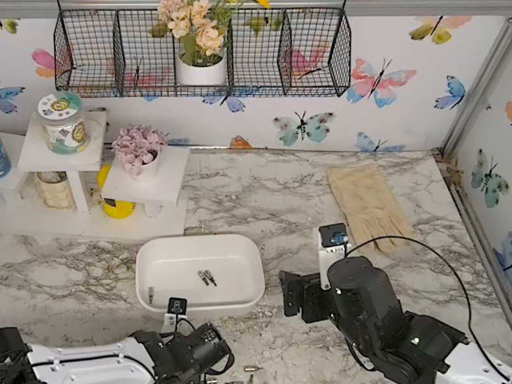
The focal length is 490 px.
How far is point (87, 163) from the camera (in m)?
0.91
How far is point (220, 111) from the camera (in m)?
1.19
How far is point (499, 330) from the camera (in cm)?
93.8
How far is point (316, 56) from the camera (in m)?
1.02
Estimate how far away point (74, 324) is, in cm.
94.5
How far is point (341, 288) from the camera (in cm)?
59.4
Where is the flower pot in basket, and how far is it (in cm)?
(197, 29), 82.5 cm
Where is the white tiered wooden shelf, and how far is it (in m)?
(85, 194), 1.051 m
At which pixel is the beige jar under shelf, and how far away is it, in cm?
(54, 188), 104.9 cm
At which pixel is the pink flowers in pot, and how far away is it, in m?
(137, 148), 0.883 m
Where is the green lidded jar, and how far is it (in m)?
(65, 130), 0.866 m
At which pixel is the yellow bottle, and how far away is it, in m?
(115, 208), 1.051 m
